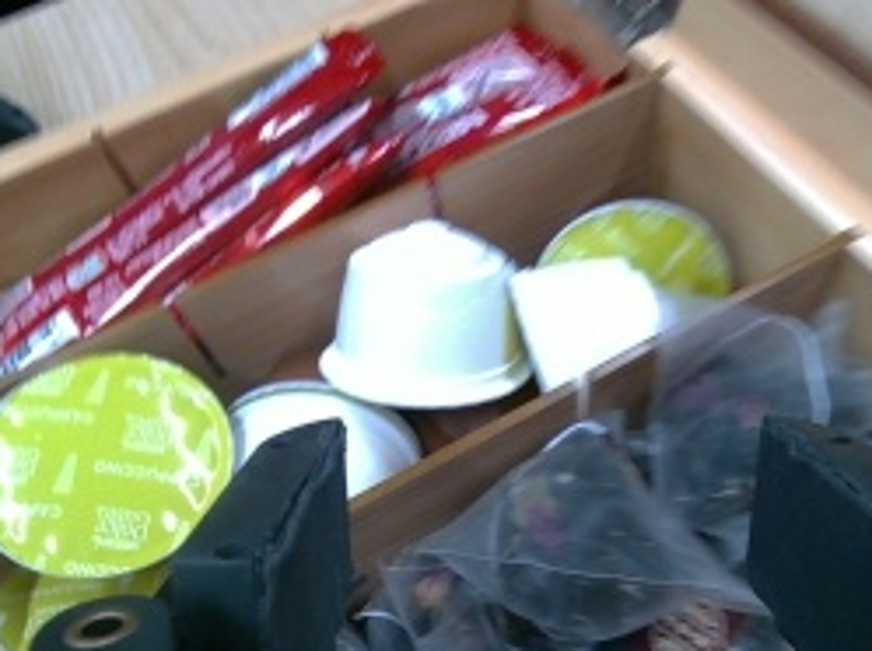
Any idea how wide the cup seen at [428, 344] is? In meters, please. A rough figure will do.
about 0.04 m
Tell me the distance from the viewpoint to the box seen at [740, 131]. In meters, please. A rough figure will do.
about 0.18 m
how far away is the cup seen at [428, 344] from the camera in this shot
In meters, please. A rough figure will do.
about 0.17 m
